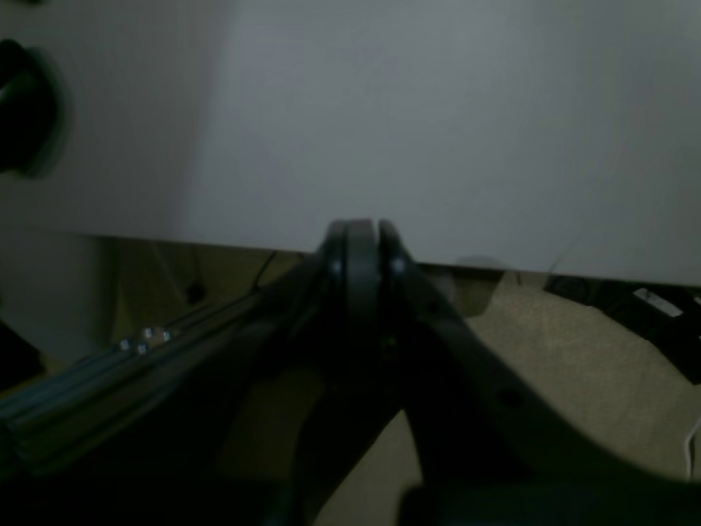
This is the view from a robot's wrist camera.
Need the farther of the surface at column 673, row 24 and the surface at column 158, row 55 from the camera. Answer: It would be the surface at column 158, row 55.
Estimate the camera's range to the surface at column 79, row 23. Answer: 26.0 cm, roughly.
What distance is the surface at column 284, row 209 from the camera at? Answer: That's 22.0 cm.
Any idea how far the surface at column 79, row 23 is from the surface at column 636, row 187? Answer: roughly 33.1 cm
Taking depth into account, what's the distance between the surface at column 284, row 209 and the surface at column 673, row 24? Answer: Best guess: 17.6 cm.
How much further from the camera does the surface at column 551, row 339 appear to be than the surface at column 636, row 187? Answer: Something like 77.3 cm.
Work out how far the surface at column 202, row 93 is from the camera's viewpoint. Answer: Somewhere near 22.8 cm.
